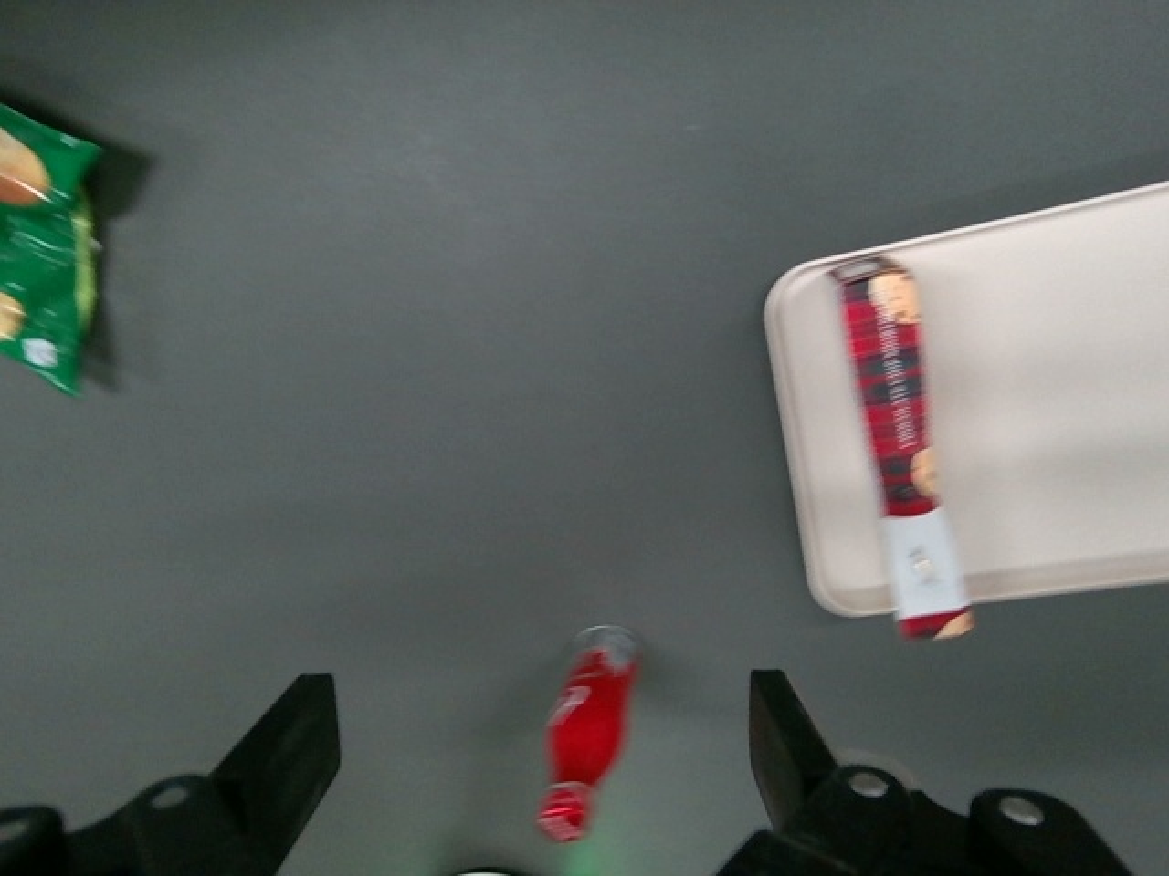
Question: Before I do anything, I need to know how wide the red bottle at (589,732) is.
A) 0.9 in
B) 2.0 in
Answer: B

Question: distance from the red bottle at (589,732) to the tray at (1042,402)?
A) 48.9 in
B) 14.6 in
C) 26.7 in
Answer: B

